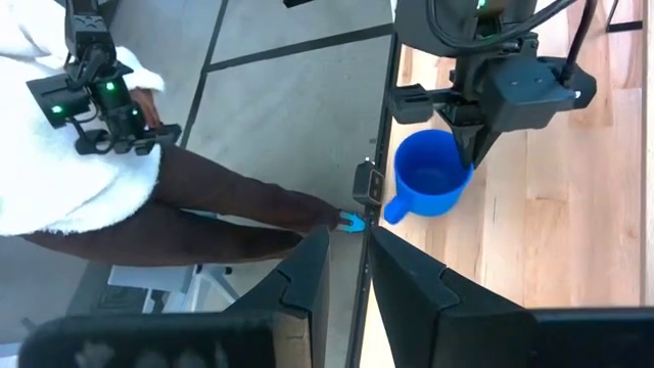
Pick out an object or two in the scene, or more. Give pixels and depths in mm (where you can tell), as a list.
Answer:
- person (93, 174)
- dark blue mug (429, 178): 422 mm

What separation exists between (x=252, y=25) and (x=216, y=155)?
3.086 ft

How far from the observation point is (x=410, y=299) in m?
0.07

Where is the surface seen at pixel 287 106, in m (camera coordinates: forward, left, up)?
(1.856, 0.208, 0.432)

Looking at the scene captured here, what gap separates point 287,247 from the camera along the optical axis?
4.149ft

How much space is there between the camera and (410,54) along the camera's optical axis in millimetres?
553

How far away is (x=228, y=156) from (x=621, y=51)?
1.82 m

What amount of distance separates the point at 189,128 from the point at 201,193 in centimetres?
155.2

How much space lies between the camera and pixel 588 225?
371 mm

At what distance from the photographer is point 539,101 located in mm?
240

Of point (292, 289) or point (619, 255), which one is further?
point (619, 255)

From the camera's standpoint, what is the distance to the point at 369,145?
5.037 feet

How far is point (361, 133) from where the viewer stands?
5.172ft

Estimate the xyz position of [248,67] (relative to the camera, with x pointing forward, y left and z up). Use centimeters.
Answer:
(211.7, 48.6, 74.2)

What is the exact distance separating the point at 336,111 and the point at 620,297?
145.0 centimetres

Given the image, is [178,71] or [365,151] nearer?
[365,151]

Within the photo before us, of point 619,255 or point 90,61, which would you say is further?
point 90,61

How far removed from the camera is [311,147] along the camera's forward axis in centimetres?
169.3
